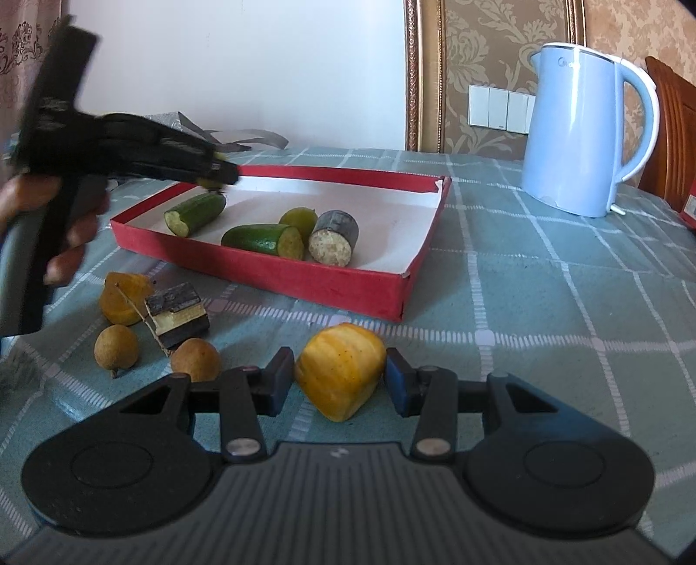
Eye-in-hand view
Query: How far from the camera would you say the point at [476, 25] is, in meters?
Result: 0.466 m
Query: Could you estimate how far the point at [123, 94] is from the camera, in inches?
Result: 30.6 in
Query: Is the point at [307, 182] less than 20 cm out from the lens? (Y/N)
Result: N
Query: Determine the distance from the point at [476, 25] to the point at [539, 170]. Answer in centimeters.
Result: 37.7 cm
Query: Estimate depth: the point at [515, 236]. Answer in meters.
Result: 0.287 m
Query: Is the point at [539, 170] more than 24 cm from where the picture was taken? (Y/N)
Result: Y
